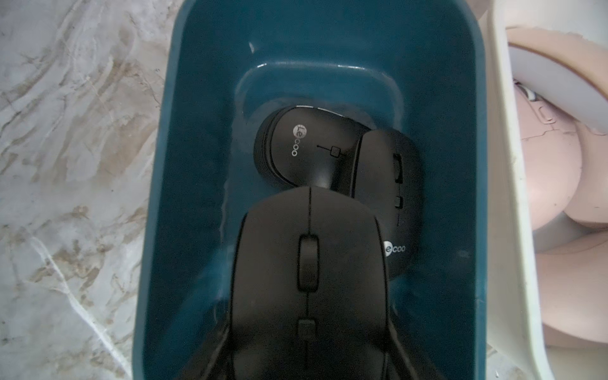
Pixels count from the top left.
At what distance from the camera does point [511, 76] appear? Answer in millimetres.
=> roughly 105 mm
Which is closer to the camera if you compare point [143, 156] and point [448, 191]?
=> point [448, 191]
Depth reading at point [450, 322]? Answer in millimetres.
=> roughly 109 mm
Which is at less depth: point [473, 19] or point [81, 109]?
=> point [473, 19]
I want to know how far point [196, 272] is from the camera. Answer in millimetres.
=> roughly 141 mm
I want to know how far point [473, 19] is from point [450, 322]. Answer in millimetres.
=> roughly 144 mm
